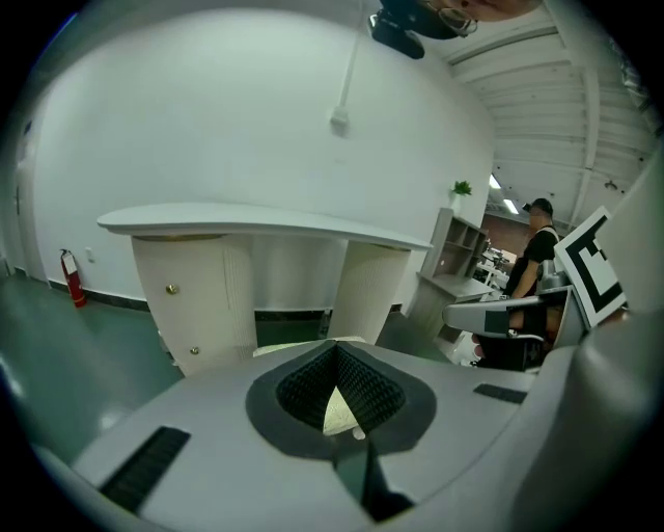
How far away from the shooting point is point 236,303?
0.427 meters

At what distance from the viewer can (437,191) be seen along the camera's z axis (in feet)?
3.543

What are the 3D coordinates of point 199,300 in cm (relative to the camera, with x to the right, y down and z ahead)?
(-34.0, 9.0, 32.1)

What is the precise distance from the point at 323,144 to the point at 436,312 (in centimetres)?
148.1

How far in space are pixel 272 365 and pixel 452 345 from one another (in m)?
2.219

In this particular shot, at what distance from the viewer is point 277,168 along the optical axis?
705 millimetres

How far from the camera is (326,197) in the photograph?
0.846 m

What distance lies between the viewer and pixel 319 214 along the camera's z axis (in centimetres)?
82.9

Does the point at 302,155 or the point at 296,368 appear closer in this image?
the point at 296,368

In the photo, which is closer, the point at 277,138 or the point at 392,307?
the point at 277,138

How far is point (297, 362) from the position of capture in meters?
0.077

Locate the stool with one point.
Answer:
[339, 411]

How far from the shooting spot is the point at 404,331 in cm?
121.1

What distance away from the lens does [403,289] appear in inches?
54.17

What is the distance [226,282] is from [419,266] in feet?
4.740

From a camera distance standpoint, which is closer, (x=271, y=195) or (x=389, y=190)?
(x=271, y=195)

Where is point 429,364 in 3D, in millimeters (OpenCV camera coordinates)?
(50, 52, 66)

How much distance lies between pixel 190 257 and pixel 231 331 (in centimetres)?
28.1
